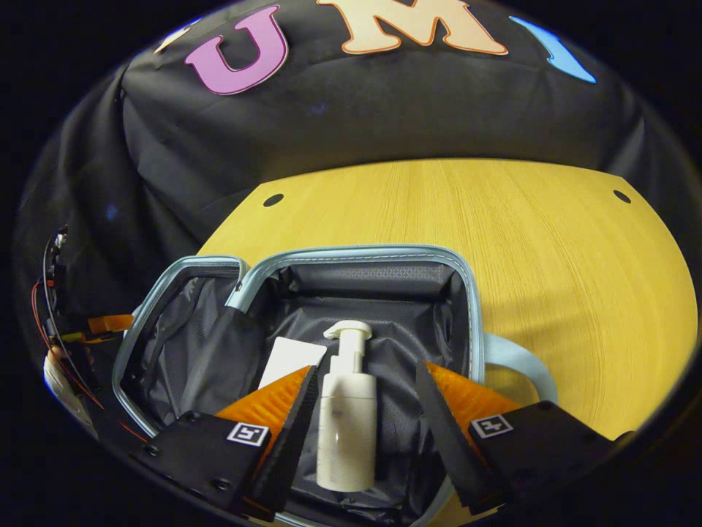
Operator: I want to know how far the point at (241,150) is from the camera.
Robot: ~53cm
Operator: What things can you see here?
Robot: A white pump bottle, a flat white item, an open case with light blue trim, a wooden table, black cloth, colourful letters, some wires and the gripper's fingers.
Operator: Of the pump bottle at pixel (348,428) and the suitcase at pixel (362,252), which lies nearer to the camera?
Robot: the pump bottle
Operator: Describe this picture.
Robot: An open gripper reaches over an open case with light blue trim and a dark lining, which has a white pump bottle inside and sits on a pale wooden table.
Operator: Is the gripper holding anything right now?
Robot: No, it doesn't appear to be.
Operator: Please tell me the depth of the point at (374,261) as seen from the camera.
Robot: ~23cm
